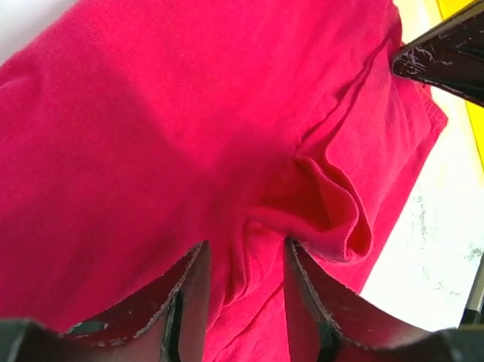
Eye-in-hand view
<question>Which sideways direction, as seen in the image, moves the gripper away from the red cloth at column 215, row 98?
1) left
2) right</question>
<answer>2)</answer>
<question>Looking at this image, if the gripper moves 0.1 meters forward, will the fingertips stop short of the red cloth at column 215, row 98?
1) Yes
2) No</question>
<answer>2)</answer>
